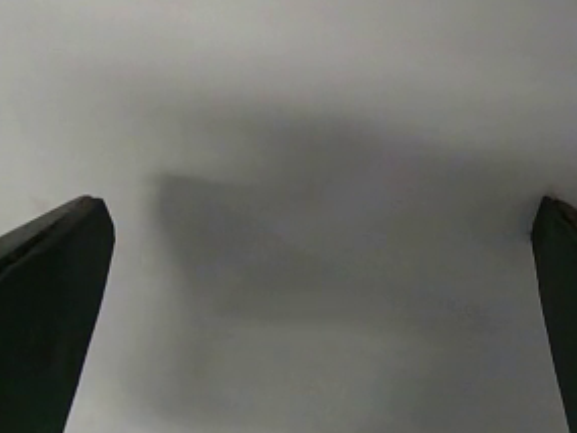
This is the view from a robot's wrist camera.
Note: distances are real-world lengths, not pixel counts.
Please compute the straight-line distance between the spot at pixel (39, 300) and the spot at pixel (248, 203). 0.053 metres
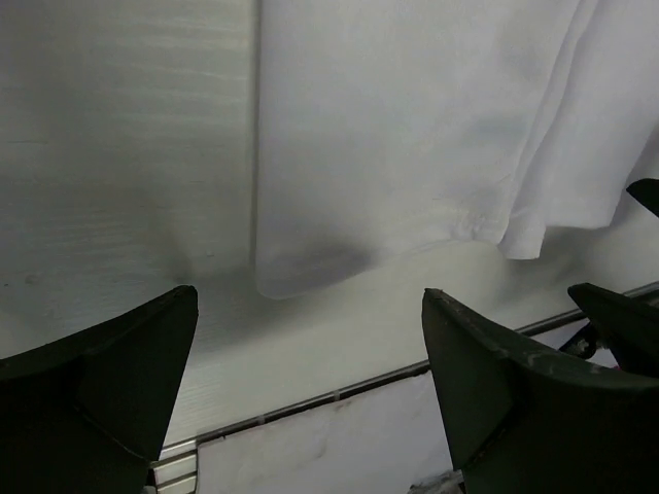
Please compute the straight-line distance between the spot at pixel (491, 331) and the spot at pixel (483, 367). 0.012 metres
